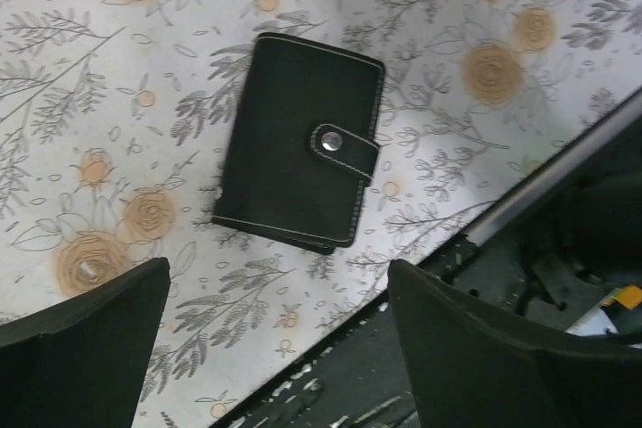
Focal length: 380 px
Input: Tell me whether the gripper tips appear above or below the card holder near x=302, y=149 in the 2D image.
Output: Below.
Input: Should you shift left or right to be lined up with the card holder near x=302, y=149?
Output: Right.
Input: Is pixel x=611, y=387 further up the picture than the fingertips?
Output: No.
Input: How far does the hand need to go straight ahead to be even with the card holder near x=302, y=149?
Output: 8 centimetres.
